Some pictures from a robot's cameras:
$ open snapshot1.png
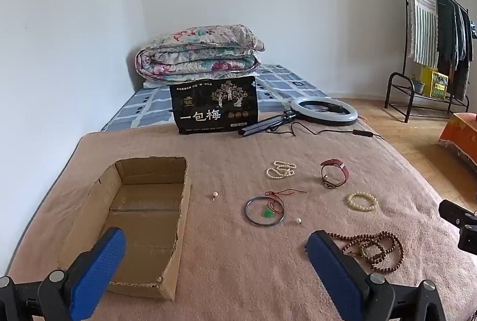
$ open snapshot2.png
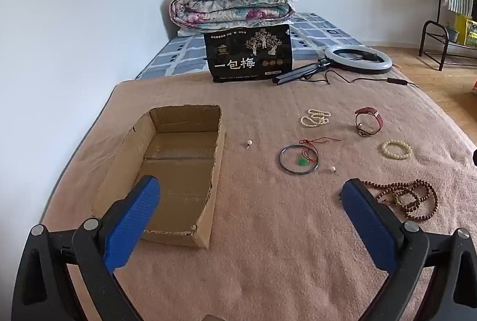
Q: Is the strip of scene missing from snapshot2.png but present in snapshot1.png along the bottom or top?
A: top
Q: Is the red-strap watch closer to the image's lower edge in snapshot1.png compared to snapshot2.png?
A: yes
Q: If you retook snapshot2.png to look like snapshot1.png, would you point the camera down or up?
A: up
